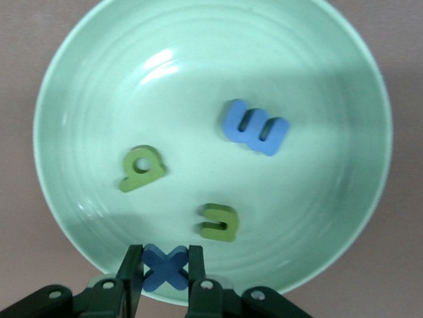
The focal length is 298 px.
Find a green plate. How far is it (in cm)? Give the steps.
Location: (74, 88)
Endpoints: (33, 133), (392, 133)
Size in the image = 392 − 33 = 359 px
Actual size ≈ 19.5 cm
Distance = focal length × actual size / size in the image = 298 × 19.5 / 359 = 16.2 cm
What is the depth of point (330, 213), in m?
0.184
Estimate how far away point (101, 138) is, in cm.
19.1
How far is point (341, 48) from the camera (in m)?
0.150
